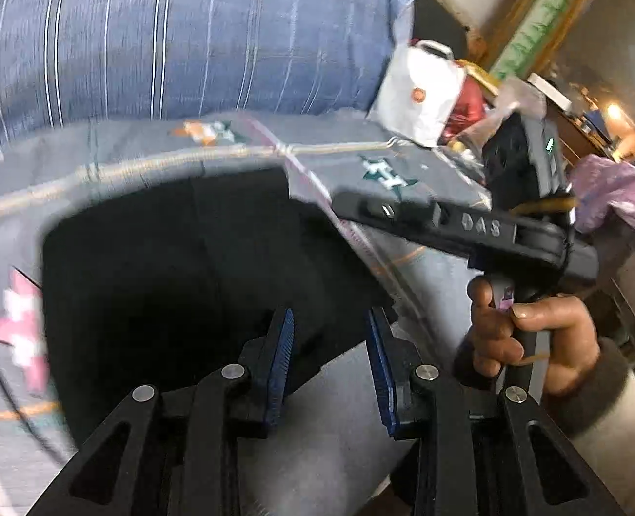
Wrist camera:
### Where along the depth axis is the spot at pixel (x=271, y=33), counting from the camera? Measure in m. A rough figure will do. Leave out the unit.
0.40

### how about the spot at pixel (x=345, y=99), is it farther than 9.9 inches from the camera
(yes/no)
yes

